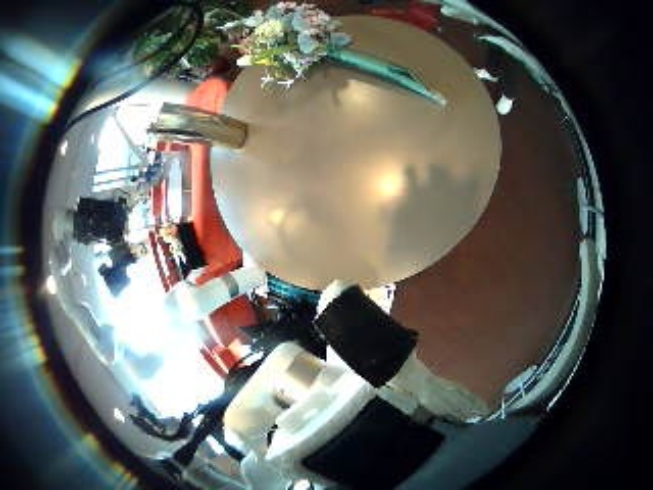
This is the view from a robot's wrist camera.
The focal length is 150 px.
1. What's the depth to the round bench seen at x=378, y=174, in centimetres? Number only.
27.0
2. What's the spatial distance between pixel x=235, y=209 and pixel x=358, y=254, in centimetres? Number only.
42.5
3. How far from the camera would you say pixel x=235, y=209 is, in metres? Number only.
0.478
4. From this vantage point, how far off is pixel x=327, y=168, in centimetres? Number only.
31.2
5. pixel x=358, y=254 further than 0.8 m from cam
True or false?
False
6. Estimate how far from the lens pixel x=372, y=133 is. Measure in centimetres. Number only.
25.5
